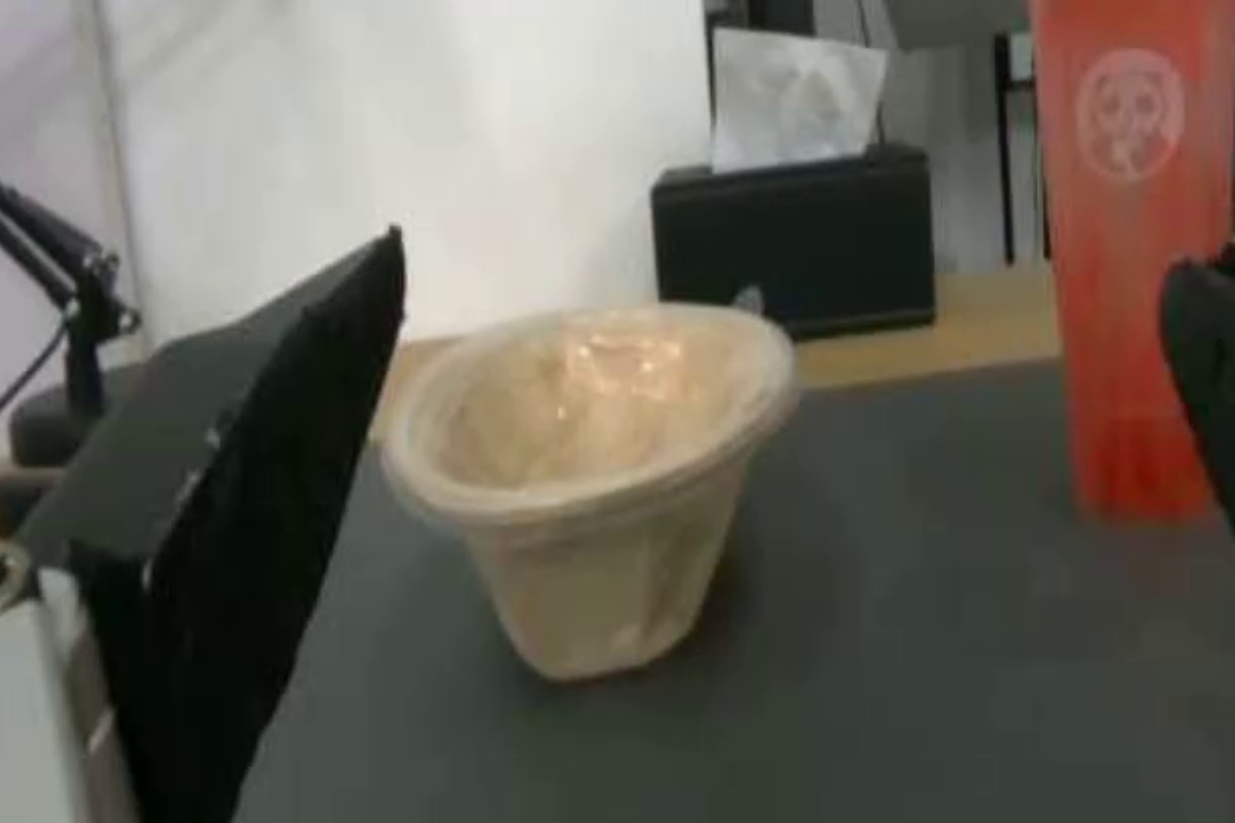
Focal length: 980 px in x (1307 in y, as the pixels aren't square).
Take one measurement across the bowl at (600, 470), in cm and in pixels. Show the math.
Actual size ~ 14.8 cm
Edges: (472, 566), (785, 334)
Size in pixels = sqrt((785 - 472)**2 + (566 - 334)**2) = 390 px
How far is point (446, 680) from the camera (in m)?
0.34
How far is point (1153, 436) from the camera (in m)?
0.38
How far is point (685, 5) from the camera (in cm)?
83.4
